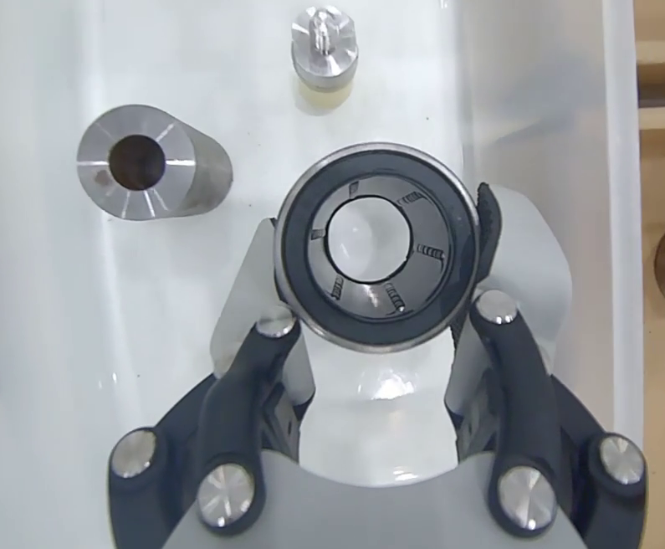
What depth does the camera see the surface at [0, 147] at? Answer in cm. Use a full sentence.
The image puts the surface at [0, 147] at a depth of 18.5 centimeters.
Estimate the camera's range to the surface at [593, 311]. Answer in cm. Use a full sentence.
The image puts the surface at [593, 311] at a depth of 10.1 centimeters.
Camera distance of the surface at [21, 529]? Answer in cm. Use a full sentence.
In camera coordinates, the surface at [21, 529] has a depth of 22.1 centimeters.
